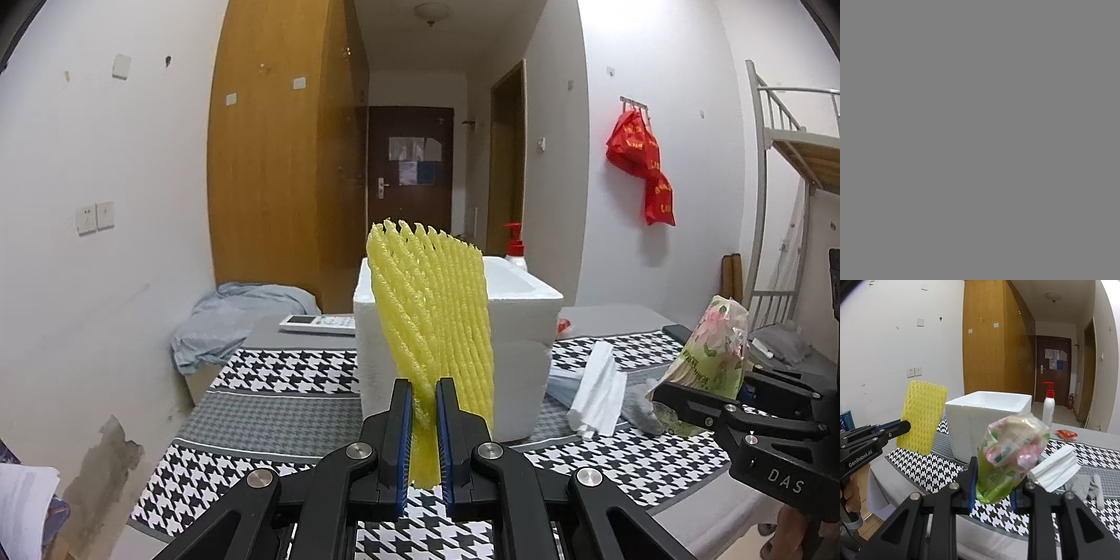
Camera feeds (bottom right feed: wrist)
- the crinkly tissue pack at (1008, 452) depth estimate (mm): 67
- 3D dist the foam box at (989, 418) to the crinkly tissue pack at (1008, 452) (mm): 188
- camera-to-foam box at (989, 418) distance (mm): 254
- the spot at pixel (963, 355) depth value (mm): 1611
